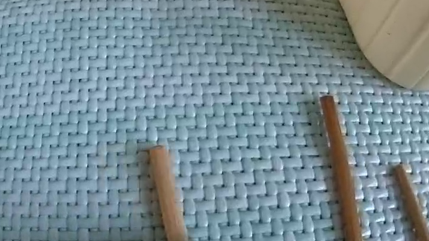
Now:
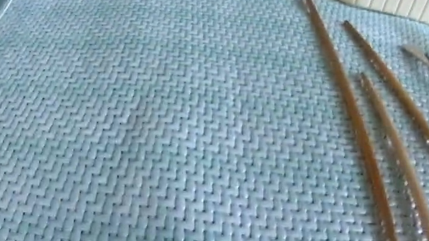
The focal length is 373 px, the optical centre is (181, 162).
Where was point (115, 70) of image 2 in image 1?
out of view
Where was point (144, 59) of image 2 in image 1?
out of view
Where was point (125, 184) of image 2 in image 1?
out of view
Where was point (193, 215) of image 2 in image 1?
out of view
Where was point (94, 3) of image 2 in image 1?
out of view
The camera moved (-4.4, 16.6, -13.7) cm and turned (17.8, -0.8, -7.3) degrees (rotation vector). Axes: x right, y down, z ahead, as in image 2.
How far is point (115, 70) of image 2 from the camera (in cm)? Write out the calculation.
In image 1: out of view, so can't triangulate
Depth: about 21.0 cm
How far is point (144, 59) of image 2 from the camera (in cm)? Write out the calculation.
In image 1: out of view, so can't triangulate
Depth: about 21.6 cm
